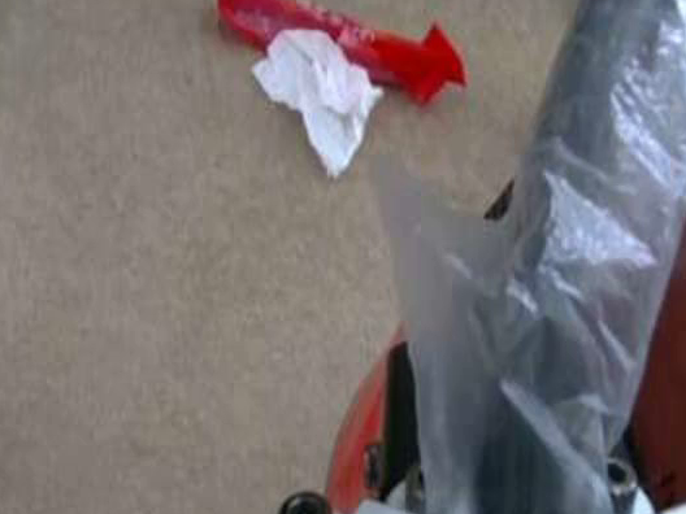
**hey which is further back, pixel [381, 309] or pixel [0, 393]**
pixel [381, 309]

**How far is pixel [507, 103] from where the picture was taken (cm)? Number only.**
67.6

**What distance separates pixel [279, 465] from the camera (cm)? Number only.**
43.5

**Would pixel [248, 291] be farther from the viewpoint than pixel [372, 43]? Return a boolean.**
False

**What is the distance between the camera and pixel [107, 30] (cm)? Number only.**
55.9

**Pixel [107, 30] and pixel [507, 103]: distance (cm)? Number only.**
38.6

